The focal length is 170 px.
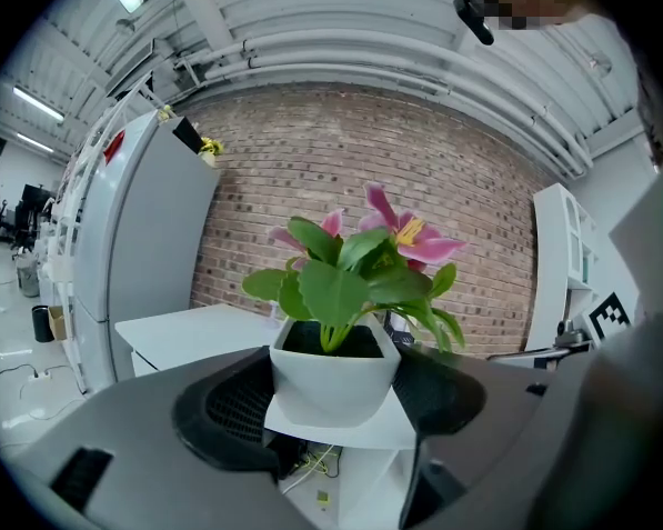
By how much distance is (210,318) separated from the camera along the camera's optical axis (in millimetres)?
633

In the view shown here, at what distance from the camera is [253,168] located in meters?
0.932

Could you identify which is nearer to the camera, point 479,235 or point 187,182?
point 187,182

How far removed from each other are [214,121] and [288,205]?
3.896 feet

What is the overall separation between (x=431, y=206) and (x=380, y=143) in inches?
20.03

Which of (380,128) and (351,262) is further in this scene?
(380,128)

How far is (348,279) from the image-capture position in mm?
64

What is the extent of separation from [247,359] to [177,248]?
3.247 feet

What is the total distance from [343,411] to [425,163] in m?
1.228

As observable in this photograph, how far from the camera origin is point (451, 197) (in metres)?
0.856

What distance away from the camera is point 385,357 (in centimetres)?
6.7

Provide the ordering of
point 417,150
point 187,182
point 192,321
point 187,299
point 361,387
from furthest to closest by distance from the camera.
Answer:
point 417,150, point 187,299, point 187,182, point 192,321, point 361,387

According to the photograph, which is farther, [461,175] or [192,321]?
[461,175]

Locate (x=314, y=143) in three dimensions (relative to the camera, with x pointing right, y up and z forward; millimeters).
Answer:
(-107, 771, 921)

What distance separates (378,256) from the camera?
0.074 metres

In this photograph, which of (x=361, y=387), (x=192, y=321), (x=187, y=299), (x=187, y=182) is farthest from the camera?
(x=187, y=299)

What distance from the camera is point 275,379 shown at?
70 millimetres

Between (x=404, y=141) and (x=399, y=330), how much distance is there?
1.124 meters

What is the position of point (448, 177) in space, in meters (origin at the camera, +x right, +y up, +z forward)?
(0.744, 0.558, 0.865)

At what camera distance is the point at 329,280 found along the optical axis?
6.2 centimetres

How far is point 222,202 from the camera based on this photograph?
3.039 ft

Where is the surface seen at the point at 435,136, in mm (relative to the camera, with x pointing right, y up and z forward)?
(740, 910, 888)

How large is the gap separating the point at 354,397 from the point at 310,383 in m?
0.022
